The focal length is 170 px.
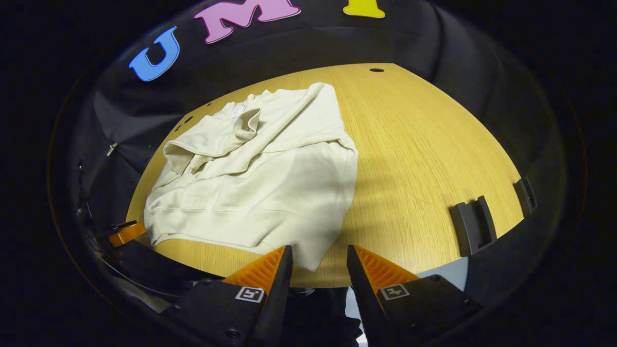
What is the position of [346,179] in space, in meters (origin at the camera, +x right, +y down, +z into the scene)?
(0.048, 0.008, 0.200)

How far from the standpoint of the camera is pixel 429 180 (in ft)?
0.554

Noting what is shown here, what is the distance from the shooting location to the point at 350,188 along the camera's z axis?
19.2cm

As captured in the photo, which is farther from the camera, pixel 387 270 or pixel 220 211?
pixel 220 211

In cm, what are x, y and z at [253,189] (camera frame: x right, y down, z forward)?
(-7.3, 2.4, 21.0)

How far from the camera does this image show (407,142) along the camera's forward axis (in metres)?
0.215

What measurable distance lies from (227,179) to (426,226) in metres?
0.275

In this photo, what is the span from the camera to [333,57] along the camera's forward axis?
52.1cm

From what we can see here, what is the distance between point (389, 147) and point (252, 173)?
0.200 m

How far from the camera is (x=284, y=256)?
0.388 feet

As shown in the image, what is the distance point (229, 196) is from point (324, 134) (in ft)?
0.576

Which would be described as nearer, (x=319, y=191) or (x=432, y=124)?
(x=319, y=191)

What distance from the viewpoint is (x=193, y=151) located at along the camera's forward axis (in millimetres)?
276

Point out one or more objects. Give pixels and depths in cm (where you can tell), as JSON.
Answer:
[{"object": "table", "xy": [426, 152], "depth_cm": 19.5}, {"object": "sweatshirt", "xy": [261, 178], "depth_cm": 21.3}, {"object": "dark bracket", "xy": [472, 225]}]

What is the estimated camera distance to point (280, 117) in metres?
0.302

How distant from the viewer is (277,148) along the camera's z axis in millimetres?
269

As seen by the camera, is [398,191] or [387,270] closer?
[387,270]

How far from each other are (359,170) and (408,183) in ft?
0.219
